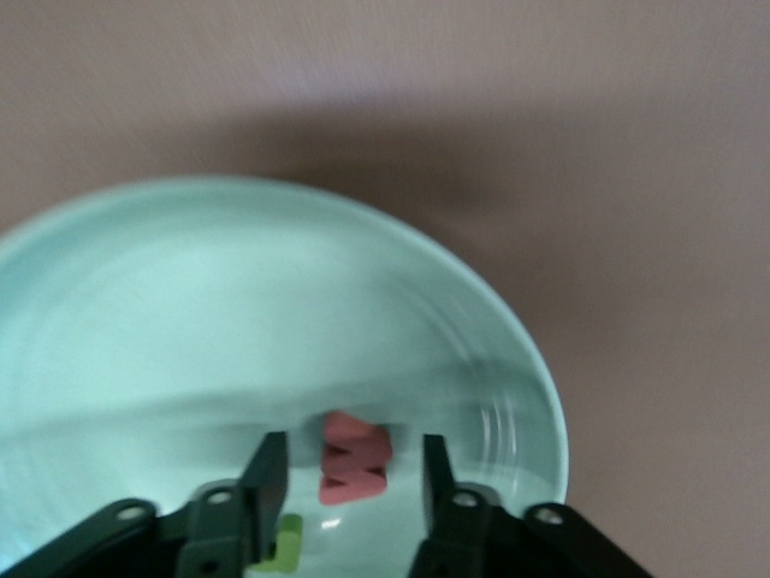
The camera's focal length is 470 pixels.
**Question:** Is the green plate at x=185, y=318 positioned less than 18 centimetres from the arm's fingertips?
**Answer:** yes

